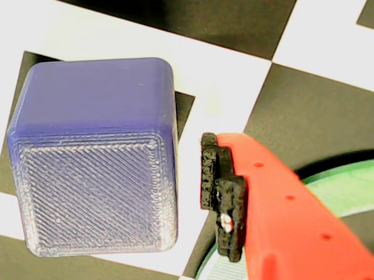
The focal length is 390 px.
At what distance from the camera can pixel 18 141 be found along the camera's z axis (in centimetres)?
6.3
